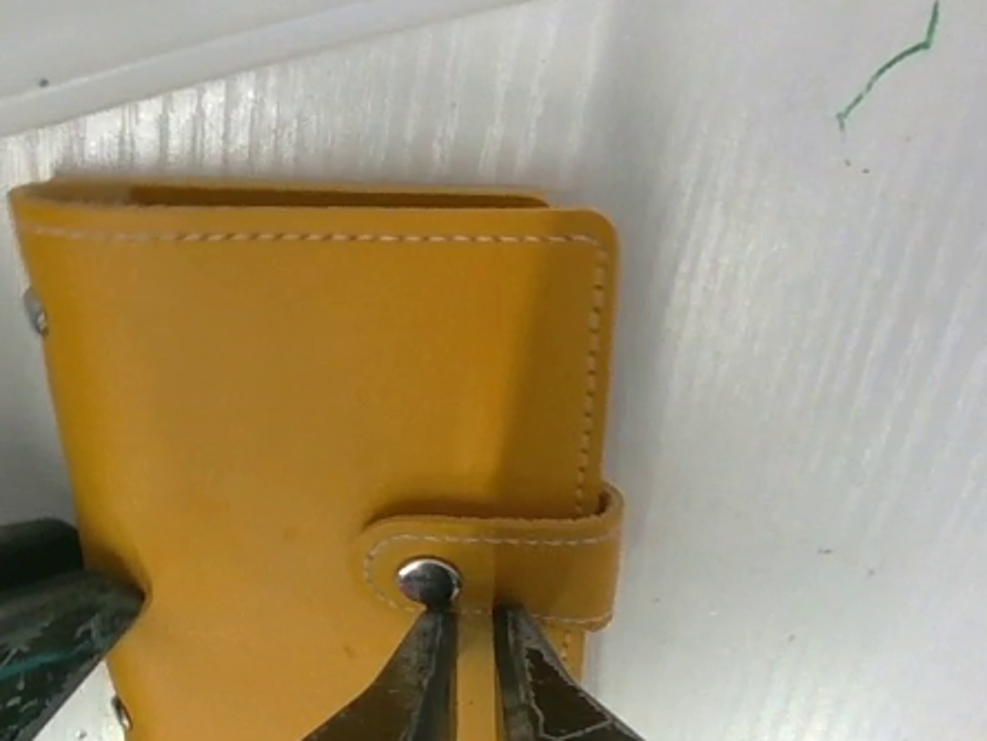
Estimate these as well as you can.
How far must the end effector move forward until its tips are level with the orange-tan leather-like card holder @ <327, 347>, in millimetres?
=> 20 millimetres.
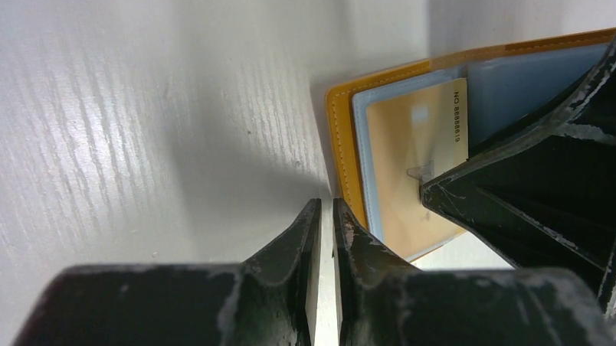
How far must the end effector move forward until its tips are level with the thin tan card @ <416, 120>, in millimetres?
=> 32 millimetres.
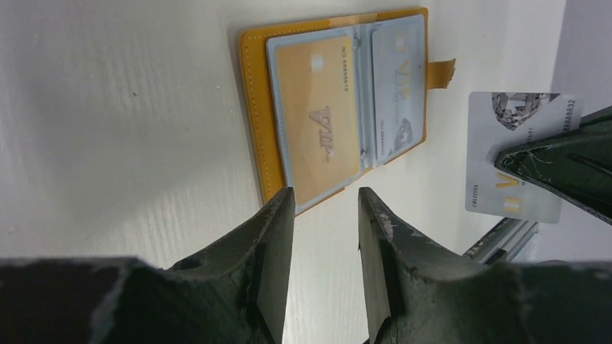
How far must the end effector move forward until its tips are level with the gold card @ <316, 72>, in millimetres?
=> 68 millimetres.
